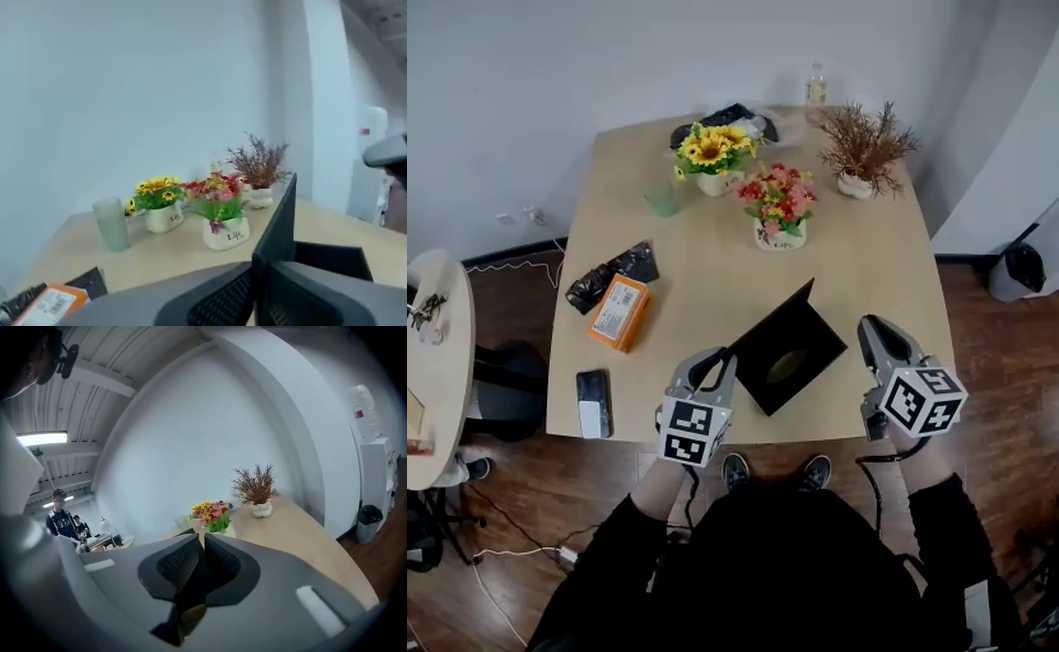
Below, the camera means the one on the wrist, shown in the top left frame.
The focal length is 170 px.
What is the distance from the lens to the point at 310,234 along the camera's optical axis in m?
0.383

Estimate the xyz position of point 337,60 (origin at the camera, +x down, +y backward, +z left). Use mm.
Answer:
(-785, -895, -886)

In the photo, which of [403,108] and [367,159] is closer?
[367,159]

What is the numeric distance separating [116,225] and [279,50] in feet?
4.452

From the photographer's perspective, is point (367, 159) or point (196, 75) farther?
point (196, 75)

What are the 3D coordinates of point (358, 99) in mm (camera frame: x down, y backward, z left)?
(-835, -1423, -1741)

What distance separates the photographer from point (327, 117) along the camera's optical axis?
2.968 feet

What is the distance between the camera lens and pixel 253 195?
0.617 m

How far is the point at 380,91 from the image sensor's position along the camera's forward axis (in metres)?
1.559

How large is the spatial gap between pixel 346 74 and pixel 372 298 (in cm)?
149.7

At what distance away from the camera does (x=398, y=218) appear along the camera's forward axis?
1.163 m

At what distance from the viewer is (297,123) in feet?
3.279

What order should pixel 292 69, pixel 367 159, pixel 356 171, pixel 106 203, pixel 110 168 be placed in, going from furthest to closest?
pixel 356 171 > pixel 292 69 > pixel 110 168 > pixel 106 203 > pixel 367 159

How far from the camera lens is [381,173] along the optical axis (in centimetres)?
90.7

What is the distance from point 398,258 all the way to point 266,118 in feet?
3.340

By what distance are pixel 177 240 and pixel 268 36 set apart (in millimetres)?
1317

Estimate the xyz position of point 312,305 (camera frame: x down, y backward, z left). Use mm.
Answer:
(66, -51, -45)

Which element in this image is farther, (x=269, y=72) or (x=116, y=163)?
(x=269, y=72)

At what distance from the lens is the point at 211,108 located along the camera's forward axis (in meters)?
0.953

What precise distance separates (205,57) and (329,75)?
0.807 meters

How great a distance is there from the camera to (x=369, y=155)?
0.513ft

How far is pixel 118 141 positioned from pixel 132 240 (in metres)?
0.502

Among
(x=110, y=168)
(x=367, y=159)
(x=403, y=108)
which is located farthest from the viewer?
(x=403, y=108)
